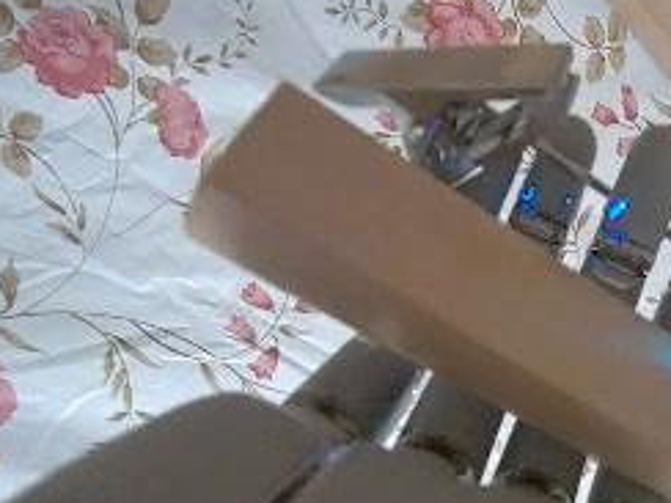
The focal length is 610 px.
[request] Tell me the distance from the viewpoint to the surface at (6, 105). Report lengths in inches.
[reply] approximately 19 inches
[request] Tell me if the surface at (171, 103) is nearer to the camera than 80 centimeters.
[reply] yes
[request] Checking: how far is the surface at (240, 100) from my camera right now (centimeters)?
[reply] approximately 48 centimeters
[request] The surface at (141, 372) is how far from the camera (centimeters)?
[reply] approximately 52 centimeters
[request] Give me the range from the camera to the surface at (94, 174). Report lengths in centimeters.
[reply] approximately 50 centimeters
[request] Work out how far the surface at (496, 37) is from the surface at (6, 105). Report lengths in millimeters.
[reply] approximately 312 millimeters
